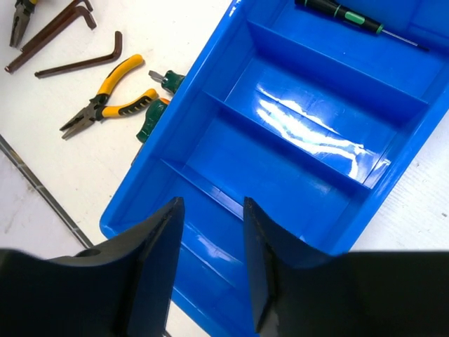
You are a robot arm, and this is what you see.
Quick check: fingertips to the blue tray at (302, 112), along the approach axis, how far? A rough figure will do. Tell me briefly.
16 centimeters ahead.

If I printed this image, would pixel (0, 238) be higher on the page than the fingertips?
No.

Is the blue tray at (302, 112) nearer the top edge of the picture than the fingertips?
Yes.

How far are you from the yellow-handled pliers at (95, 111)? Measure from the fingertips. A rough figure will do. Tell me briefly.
That's about 31 centimeters.

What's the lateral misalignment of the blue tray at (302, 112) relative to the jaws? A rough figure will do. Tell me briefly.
Should be 9 centimeters to the right.

